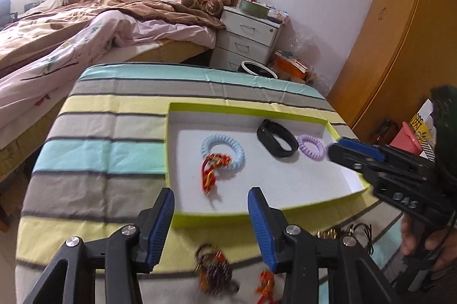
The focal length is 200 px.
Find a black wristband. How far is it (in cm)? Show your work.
Location: (268, 127)
Endpoints: (261, 123), (292, 154)
Span in the image = √((292 - 261)² + (154 - 123)²) = 44 px
Physical span ≈ 6.2 cm
Distance = focal length · physical span / span in the image = 200 · 6.2 / 44 = 28.2 cm
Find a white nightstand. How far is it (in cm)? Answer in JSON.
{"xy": [249, 38], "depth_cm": 115.9}
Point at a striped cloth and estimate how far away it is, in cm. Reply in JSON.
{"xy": [100, 169], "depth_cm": 18.0}
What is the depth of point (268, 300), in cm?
12.7
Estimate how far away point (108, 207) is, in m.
0.156
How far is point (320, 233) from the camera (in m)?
0.186
